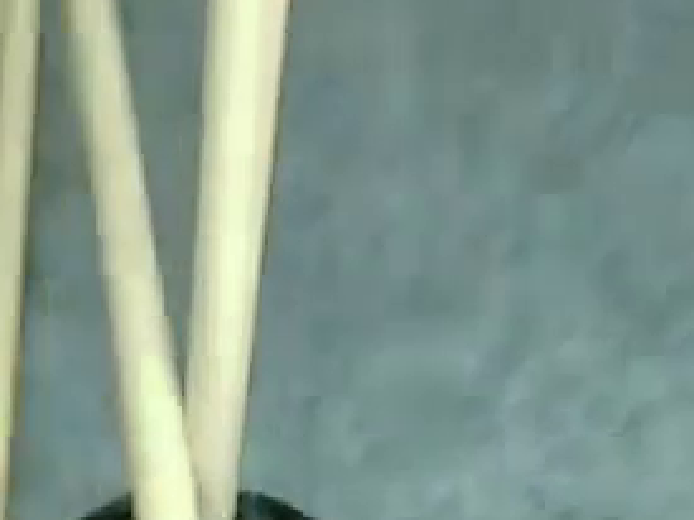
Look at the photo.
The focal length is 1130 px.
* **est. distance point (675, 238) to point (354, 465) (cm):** 6.7
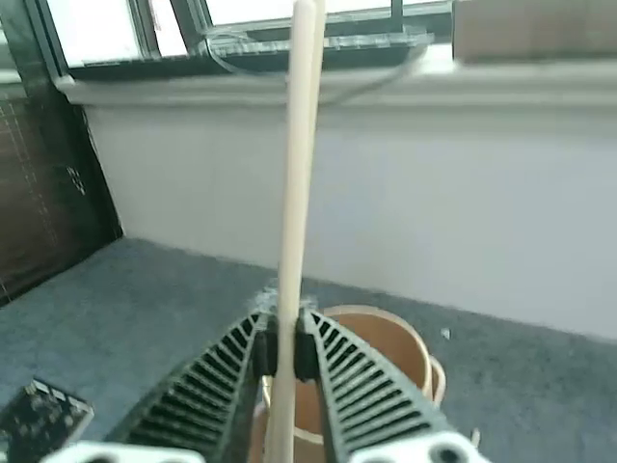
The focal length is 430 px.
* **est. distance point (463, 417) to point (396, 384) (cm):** 32.0
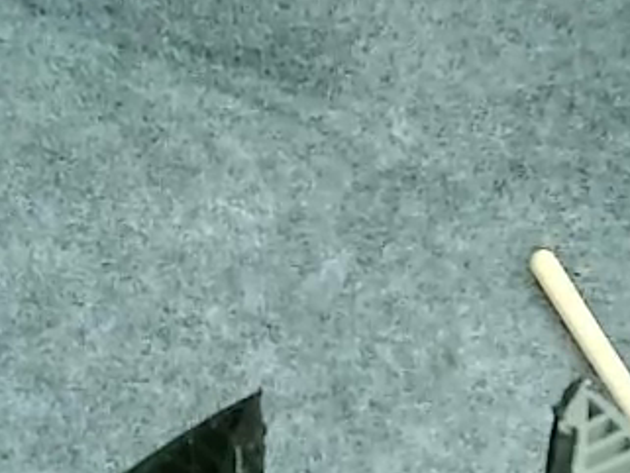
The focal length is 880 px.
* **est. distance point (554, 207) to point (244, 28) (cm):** 7.4
